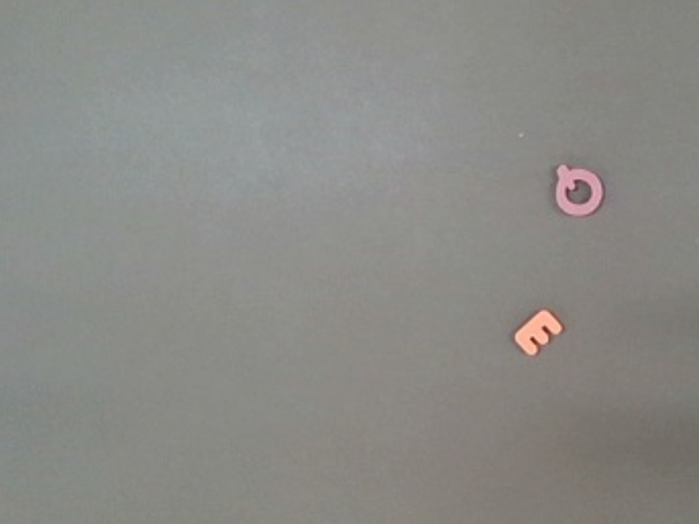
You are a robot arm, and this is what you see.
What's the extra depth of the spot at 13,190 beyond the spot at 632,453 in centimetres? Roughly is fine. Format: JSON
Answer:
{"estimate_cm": 9}
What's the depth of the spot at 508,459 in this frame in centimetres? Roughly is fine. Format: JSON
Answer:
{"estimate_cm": 57}
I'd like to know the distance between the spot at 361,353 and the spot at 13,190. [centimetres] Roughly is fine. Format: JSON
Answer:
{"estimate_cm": 29}
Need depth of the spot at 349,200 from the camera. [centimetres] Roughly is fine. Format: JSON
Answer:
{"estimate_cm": 59}
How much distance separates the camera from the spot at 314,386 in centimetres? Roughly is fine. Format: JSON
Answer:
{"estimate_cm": 60}
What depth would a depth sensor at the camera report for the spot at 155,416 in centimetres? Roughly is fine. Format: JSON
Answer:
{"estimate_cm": 64}
